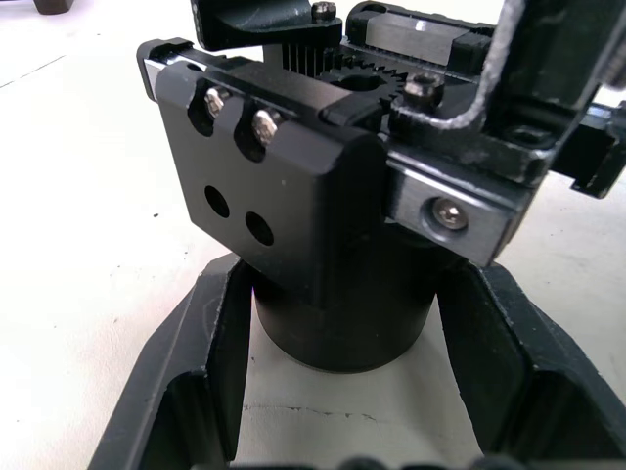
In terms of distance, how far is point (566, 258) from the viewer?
0.398ft

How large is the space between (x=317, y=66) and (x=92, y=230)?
0.10 m

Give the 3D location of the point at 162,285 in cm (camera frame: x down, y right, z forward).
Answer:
(1.5, -4.3, 11.2)

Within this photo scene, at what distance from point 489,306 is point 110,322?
9.4 cm

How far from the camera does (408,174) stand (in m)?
0.05

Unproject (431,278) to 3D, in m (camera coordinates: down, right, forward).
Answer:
(0.009, 0.023, 0.074)

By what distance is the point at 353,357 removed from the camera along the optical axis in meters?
0.08

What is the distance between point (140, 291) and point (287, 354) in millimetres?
47

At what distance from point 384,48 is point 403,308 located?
5.2cm

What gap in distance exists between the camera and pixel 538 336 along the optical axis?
6.0 centimetres

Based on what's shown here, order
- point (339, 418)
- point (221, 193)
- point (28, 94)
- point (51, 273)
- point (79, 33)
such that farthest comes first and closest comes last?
point (79, 33)
point (28, 94)
point (51, 273)
point (339, 418)
point (221, 193)

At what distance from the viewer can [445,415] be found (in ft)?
0.28

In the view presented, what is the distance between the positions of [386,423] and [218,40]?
0.282 feet

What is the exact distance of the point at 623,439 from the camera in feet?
0.16

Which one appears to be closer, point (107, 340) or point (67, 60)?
point (107, 340)

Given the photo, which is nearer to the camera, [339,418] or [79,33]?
[339,418]

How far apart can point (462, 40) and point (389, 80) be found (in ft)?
0.05

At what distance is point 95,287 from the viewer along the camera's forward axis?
112 millimetres

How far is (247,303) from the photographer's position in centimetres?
8.3

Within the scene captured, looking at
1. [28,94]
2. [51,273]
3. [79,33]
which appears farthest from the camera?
[79,33]

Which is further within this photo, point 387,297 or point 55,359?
point 55,359

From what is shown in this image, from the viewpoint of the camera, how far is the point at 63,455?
80 mm

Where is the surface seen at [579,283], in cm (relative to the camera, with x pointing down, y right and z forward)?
(1.5, 8.0, 11.4)
